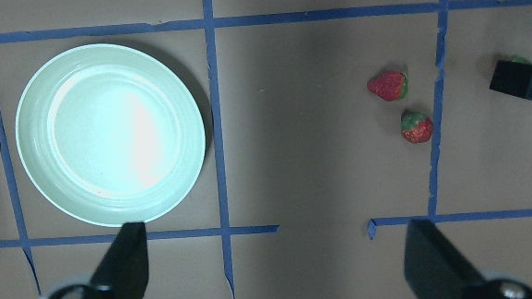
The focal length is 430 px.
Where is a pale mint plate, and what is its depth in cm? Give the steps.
Location: (111, 129)
Edges: (16, 135), (204, 135)
Span in pixels = 204 - 16 = 188 px
Physical span: about 19.6 cm
Distance = focal length * physical span / span in pixels = 430 * 19.6 / 188 = 44.8 cm
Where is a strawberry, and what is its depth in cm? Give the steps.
Location: (389, 86)
Edges: (368, 86), (407, 86)
Span in pixels = 407 - 368 = 39 px
Physical span: about 3.7 cm
Distance = focal length * physical span / span in pixels = 430 * 3.7 / 39 = 40.8 cm
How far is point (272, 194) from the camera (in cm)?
48.9
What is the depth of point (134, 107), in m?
0.457
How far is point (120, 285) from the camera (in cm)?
11.3
